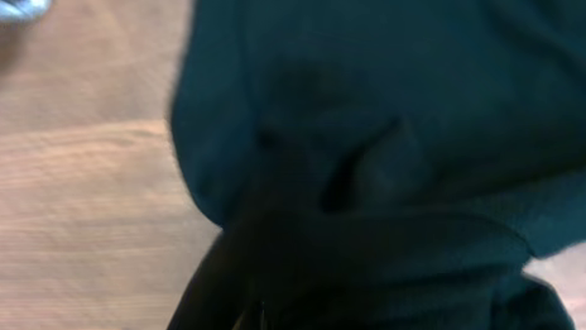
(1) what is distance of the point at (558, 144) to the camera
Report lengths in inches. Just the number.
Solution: 10.5
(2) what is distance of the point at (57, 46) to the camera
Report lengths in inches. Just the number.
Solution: 12.0
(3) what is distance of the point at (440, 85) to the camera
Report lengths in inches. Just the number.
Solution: 10.9
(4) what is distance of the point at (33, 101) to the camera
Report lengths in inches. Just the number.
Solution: 12.2
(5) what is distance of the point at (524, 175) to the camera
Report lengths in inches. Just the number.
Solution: 10.4
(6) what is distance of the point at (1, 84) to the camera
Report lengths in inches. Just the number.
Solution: 12.2
